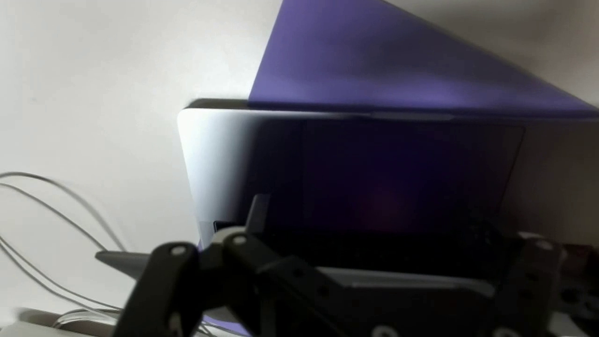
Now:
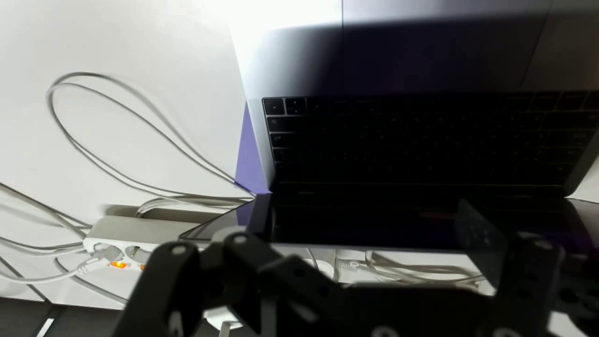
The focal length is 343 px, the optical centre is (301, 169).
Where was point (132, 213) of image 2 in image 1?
[50, 322]
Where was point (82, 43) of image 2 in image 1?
[28, 148]
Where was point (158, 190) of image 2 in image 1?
[84, 300]
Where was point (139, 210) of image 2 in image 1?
[59, 320]
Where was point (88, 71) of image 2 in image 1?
[29, 174]
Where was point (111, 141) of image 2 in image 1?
[40, 244]
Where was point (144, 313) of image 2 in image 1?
on the gripper
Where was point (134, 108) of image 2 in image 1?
[74, 216]
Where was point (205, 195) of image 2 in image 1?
hidden
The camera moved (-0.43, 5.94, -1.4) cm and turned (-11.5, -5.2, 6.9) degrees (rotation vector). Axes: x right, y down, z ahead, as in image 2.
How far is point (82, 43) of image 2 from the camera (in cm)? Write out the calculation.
Match in image 1: (28, 148)
Lens distortion: small
Without the rotation = (28, 148) rotated by (11.5, 5.2, -6.9) degrees = (66, 111)
Parallax in y = 111 - 43 = 68 px
Pixels from centre = 111 - 169 = -58 px
Depth = (focal length * move down - pixels from centre * move ahead) / parallax = (343 * 5.94 - (-58) * (-1.4)) / 68 = (2037.42 - 81.2) / 68 = 1956.22 / 68 = 28.8 cm
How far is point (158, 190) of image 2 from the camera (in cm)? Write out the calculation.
Match in image 1: (84, 300)
Lens distortion: small
Without the rotation = (84, 300) rotated by (11.5, 5.2, -6.9) degrees = (147, 242)
Parallax in y = 242 - 190 = 52 px
Pixels from centre = 242 - 169 = 73 px
Depth = (focal length * move down - pixels from centre * move ahead) / parallax = (343 * 5.94 - 73 * (-1.4)) / 52 = (2037.42 - (-102.2)) / 52 = 2139.62 / 52 = 41.1 cm
